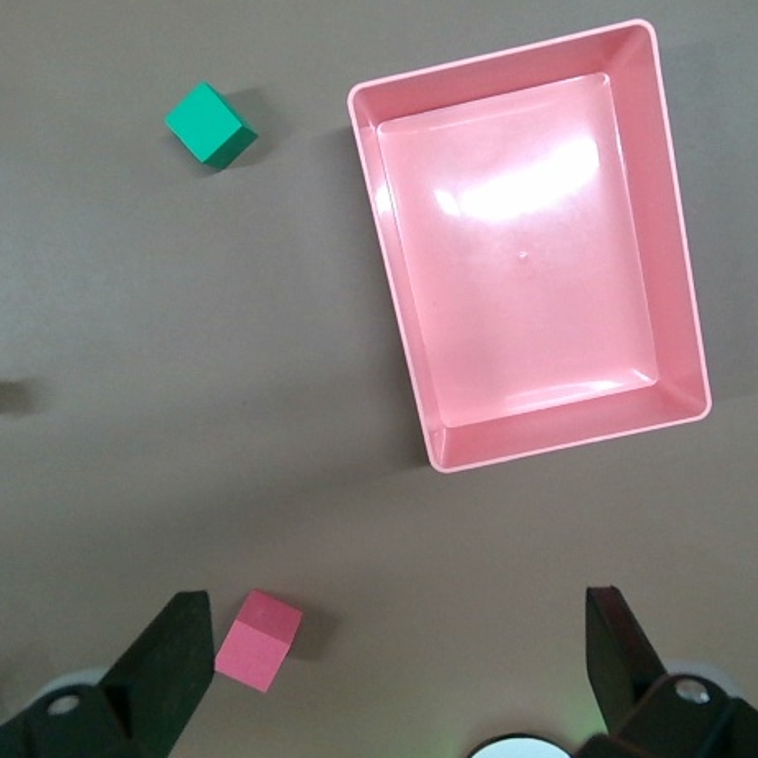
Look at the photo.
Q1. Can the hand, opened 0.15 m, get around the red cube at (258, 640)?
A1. Yes.

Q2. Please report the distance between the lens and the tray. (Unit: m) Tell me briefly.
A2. Depth: 0.550 m.

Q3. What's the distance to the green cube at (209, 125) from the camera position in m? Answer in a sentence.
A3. Its depth is about 0.541 m.

